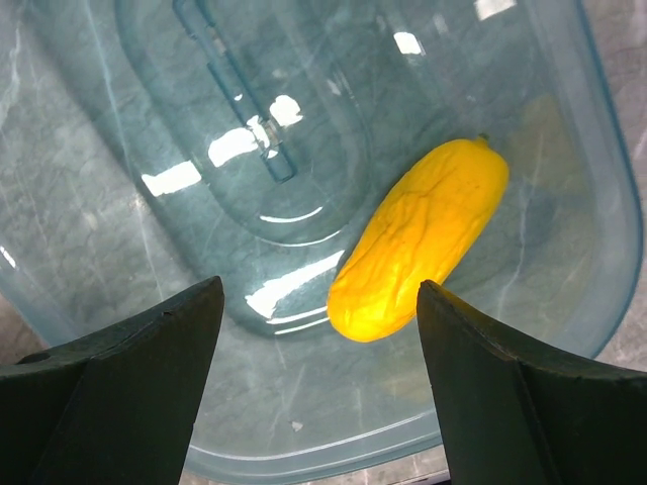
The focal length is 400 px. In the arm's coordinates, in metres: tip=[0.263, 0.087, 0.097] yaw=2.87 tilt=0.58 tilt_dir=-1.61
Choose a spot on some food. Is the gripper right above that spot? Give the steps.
Food: pixel (432, 216)
Where the gripper would land: (346, 225)
Error right in the picture ≈ 0.045 m
Error up in the picture ≈ 0.019 m
Picture right, in the arm's axes = (cos(yaw), sin(yaw)) = (cos(2.87), sin(2.87)) = (-0.963, 0.268)
Picture up, in the arm's axes = (-sin(yaw), cos(yaw)) = (-0.268, -0.963)
Move = error right × picture right + error up × picture up = 0.045 × (-0.963, 0.268) + 0.019 × (-0.268, -0.963) = (-0.048, -0.006) m
Goal = tip + move = (0.263, 0.087) + (-0.048, -0.006) = (0.215, 0.081) m
Length of the move = √((-0.048)² + (-0.006)²) = 0.048 m
Lined up (within 0.02 m)? 0.048 ≥ 0.02, so no
